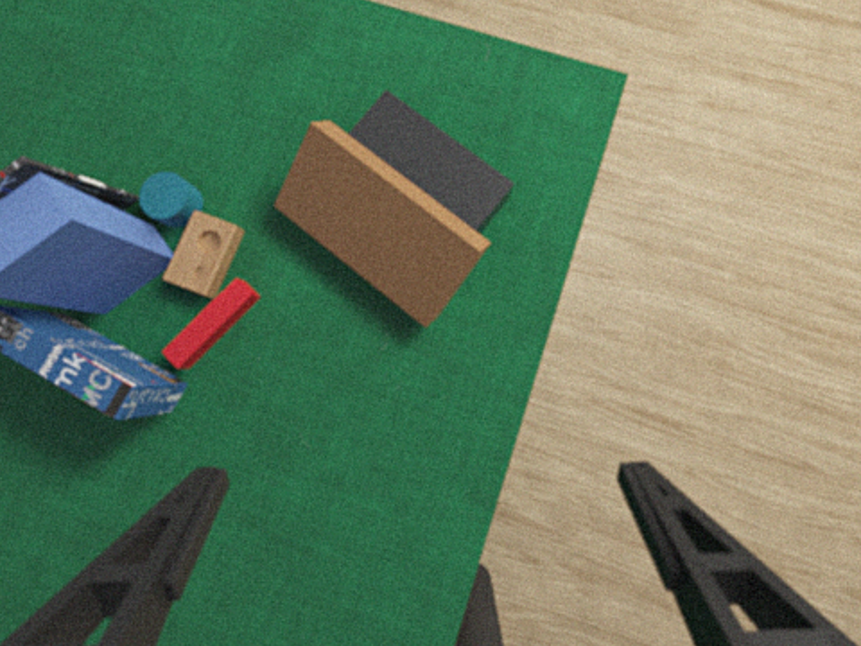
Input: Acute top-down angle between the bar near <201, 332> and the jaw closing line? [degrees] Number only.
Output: 46
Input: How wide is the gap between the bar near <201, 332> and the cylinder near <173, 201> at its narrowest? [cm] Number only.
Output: 7.7
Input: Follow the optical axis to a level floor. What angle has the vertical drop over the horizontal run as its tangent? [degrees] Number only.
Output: 84
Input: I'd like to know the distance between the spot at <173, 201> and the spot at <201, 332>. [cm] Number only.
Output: 11.7
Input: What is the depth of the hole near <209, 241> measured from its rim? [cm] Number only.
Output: 0.7
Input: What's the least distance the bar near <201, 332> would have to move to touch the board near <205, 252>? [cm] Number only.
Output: 1.0
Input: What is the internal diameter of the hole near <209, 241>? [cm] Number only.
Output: 2.1
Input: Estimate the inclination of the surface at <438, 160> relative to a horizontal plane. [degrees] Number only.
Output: 0
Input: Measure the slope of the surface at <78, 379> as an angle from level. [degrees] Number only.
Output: 0
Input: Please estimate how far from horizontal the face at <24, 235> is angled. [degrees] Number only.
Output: 0
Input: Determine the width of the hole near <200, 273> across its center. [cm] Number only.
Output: 1.2
